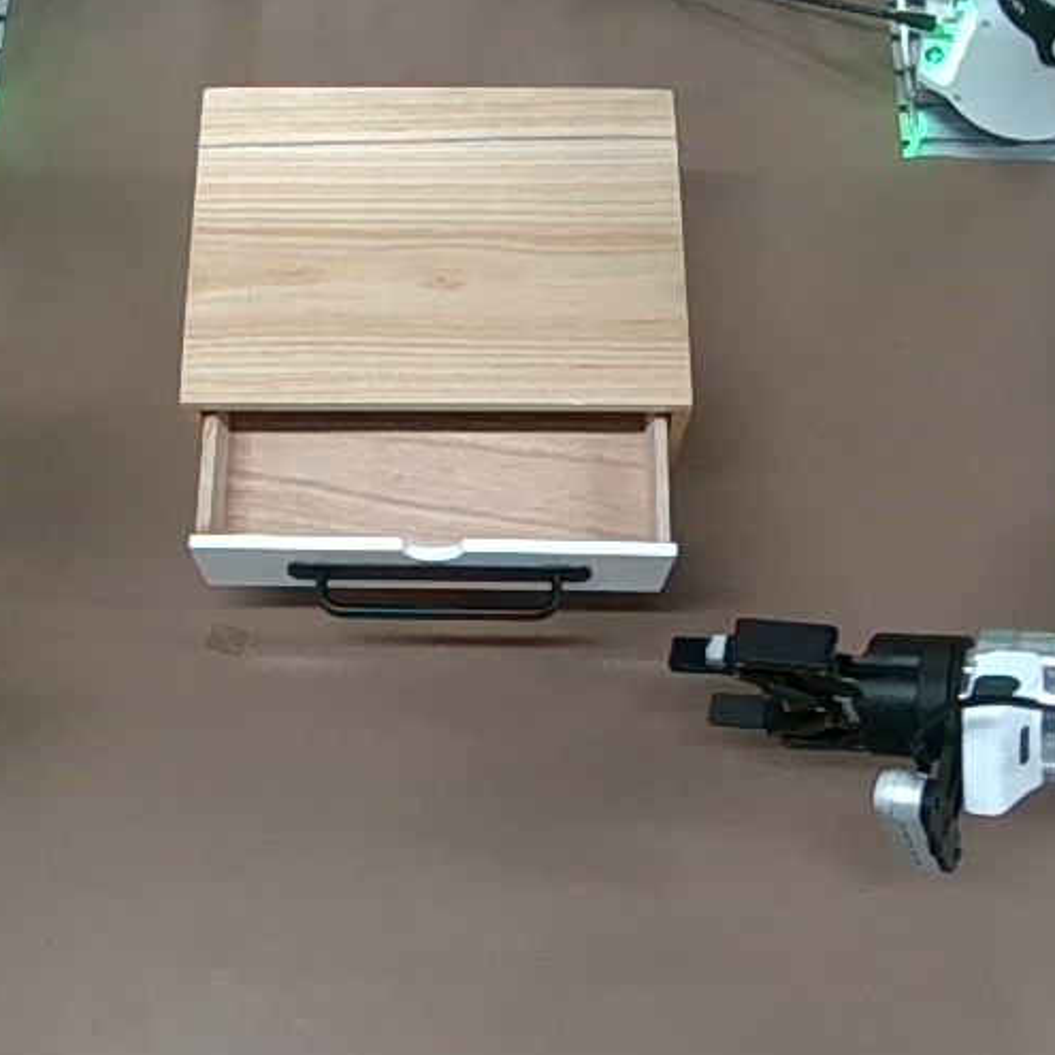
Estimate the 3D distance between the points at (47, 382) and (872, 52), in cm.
81.2
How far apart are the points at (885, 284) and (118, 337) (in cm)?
66.9
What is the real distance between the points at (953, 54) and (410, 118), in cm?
56.0
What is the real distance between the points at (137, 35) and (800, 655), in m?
0.902
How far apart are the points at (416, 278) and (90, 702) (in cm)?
41.9
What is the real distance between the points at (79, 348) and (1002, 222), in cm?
81.7
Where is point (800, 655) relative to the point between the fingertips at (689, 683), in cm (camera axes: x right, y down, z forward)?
4.5, -2.1, -9.8
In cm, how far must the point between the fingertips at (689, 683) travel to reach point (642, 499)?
16.6
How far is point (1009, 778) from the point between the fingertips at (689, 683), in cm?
21.4
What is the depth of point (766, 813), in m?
1.064
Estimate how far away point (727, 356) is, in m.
1.191
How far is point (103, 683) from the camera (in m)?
1.101
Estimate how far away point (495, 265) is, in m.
0.972
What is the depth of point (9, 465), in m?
1.165
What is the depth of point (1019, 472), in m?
1.158
